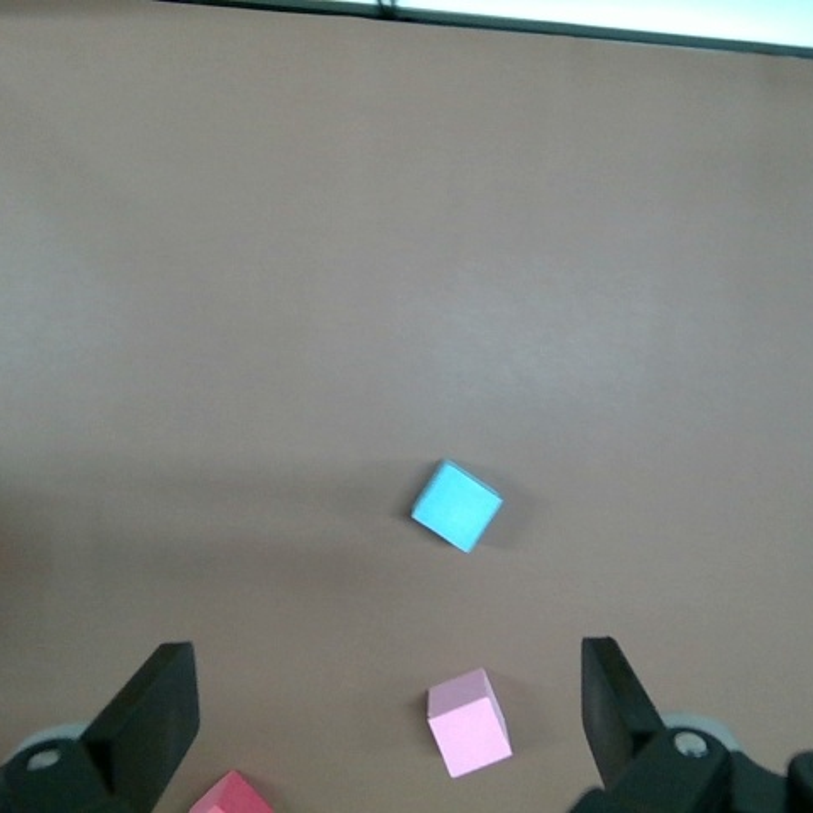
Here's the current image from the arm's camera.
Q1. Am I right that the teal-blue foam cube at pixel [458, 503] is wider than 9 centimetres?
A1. Nope.

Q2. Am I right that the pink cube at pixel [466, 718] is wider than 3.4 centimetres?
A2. Yep.

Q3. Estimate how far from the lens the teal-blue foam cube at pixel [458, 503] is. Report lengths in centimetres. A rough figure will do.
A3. 60 centimetres.

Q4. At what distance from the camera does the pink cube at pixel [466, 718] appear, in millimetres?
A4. 595 millimetres.

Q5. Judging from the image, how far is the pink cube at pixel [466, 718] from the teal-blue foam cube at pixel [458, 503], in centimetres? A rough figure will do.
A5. 20 centimetres.

